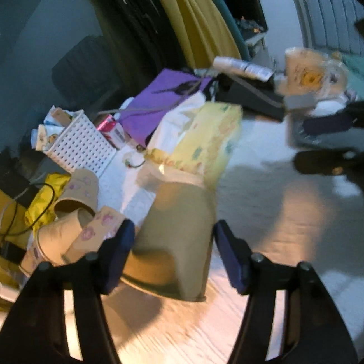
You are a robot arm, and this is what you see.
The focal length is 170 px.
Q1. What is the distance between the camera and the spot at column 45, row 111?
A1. 350mm

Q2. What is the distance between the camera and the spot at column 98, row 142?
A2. 289mm

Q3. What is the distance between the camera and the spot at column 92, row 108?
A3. 548mm

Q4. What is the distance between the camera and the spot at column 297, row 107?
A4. 205mm

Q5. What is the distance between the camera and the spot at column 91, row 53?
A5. 494mm

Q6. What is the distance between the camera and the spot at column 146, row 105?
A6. 325mm

